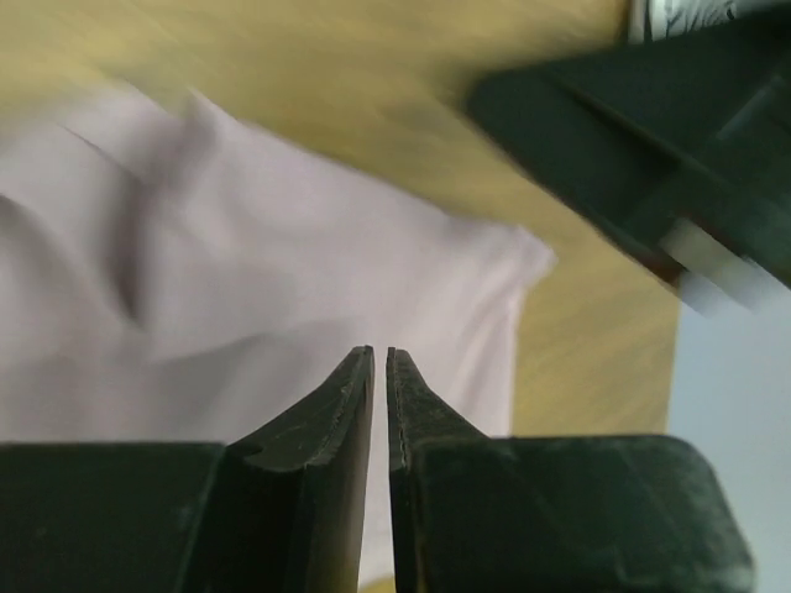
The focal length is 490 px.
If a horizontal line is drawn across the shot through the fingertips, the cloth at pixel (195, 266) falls above it.
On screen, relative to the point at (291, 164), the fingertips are lower.
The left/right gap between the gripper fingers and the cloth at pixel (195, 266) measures 65 mm to the left.
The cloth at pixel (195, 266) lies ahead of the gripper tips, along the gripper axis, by 35 mm.
